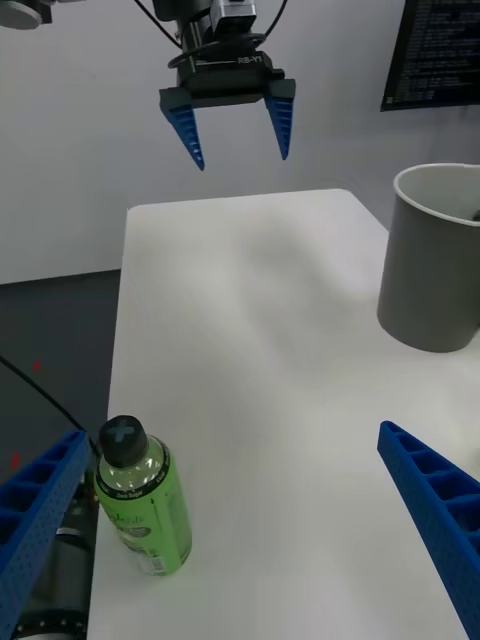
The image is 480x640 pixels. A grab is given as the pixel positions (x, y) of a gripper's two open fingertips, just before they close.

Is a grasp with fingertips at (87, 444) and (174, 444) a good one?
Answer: Yes

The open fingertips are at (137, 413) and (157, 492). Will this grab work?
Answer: Yes

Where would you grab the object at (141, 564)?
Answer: [[80, 473], [174, 445]]

